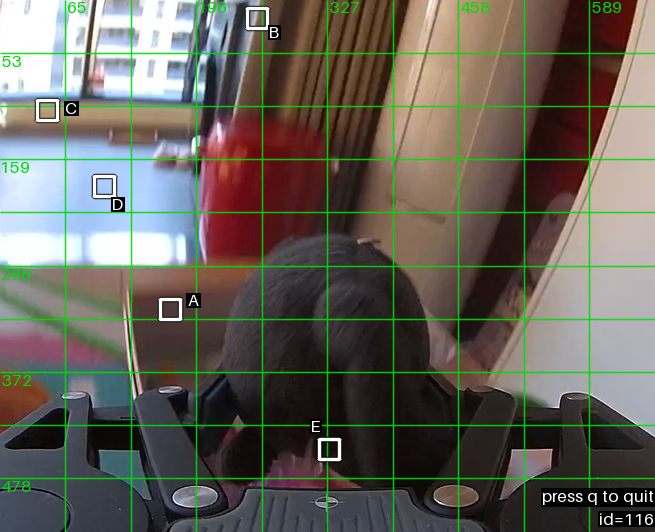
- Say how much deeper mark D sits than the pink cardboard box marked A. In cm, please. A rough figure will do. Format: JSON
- {"estimate_cm": 145}
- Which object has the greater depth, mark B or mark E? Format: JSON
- {"estimate": "mark B"}
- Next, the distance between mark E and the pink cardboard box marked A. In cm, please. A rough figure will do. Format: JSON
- {"estimate_cm": 19}
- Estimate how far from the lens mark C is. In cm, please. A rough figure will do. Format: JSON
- {"estimate_cm": 203}
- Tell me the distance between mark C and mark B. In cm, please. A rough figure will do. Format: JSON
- {"estimate_cm": 189}
